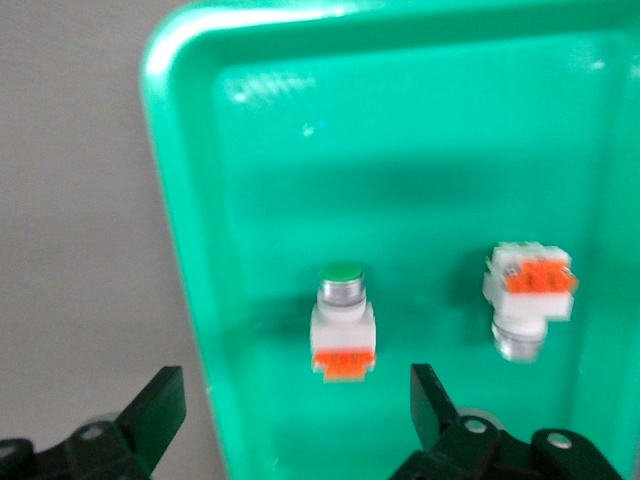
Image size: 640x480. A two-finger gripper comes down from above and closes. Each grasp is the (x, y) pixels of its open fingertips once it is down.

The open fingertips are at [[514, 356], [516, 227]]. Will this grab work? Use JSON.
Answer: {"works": true}

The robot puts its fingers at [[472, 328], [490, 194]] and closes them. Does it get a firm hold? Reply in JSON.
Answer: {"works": false, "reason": "slips"}

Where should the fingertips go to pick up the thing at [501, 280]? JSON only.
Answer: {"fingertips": [[451, 294], [577, 297]]}

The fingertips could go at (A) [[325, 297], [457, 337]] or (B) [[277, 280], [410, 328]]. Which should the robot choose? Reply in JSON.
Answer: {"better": "B", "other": "finger_hits_object"}

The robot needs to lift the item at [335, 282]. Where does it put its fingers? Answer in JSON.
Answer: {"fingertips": [[294, 313], [388, 313]]}

